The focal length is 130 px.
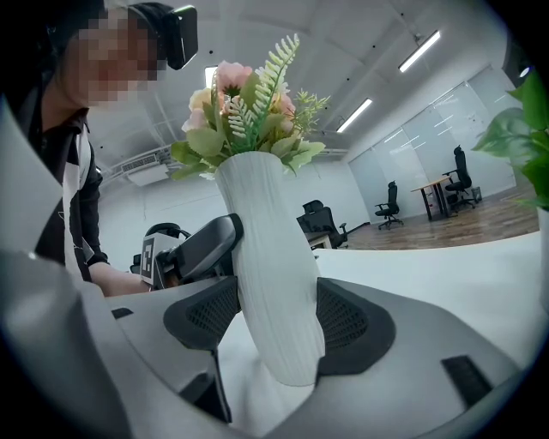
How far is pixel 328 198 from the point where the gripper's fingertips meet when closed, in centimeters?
338.7

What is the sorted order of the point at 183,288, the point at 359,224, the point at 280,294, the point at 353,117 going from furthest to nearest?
the point at 359,224 → the point at 353,117 → the point at 280,294 → the point at 183,288

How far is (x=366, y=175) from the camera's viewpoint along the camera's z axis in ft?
9.876

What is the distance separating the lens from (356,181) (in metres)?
3.387

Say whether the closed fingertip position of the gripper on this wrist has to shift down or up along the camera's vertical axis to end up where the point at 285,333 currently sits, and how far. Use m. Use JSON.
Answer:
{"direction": "down", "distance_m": 0.029}

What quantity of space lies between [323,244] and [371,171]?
308.5 centimetres

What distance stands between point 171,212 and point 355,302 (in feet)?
11.006

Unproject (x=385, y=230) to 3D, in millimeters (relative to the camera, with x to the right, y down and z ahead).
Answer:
(2276, 282, 2217)

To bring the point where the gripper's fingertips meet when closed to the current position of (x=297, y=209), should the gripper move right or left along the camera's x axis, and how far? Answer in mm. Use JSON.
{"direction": "right", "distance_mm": 511}

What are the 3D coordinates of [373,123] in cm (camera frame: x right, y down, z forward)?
(242.2, -230.3, 234.8)

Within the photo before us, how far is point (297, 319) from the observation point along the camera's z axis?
77 mm

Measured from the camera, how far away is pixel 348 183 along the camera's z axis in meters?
3.350

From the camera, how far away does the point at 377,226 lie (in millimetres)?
2640

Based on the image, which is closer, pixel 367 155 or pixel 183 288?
pixel 183 288

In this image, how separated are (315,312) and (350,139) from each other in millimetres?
4324

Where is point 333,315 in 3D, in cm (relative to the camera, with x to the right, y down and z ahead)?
(3.5, 5.9, 6.3)

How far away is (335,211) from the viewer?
123.52 inches

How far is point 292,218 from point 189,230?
9.975 feet

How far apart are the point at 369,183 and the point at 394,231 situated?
1.617 m

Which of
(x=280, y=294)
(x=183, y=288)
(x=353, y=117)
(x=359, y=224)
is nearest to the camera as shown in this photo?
(x=183, y=288)

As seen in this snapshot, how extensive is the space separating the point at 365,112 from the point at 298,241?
155.57 inches

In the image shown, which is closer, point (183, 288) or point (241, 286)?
point (183, 288)

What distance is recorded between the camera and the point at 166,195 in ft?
8.054

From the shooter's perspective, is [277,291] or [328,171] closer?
[277,291]

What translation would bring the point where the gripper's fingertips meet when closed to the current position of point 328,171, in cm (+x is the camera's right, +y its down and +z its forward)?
(146.8, -128.6, 321.5)

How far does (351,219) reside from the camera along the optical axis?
3.155 metres

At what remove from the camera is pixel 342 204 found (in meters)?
3.196
